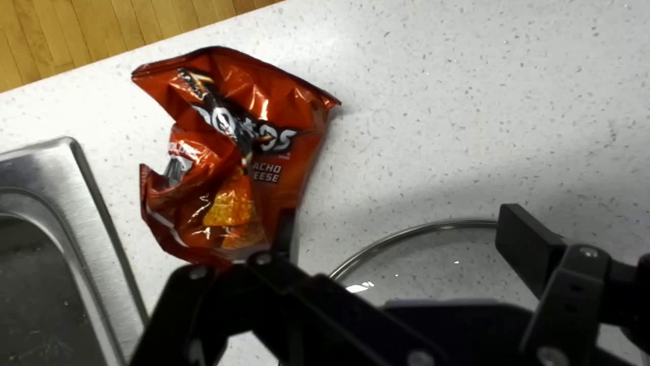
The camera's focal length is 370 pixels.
The camera's distance to the point at [105, 209] comes out to 275 millimeters.
The point at [438, 190] is at a depth of 258 millimeters.
The point at [621, 49] and the point at [438, 190] sit about 146 millimeters from each other.
Along the camera's viewing axis, the point at [621, 49] is 239 millimeters out.
The distance separating the point at [187, 102] and the point at [255, 206] is roughly 69 millimeters.
The segment joining the point at [280, 53] and the point at [40, 21] has a length of 1285 millimeters.
Of the point at [187, 102] and the point at [40, 21], the more distant from the viewpoint is the point at [40, 21].
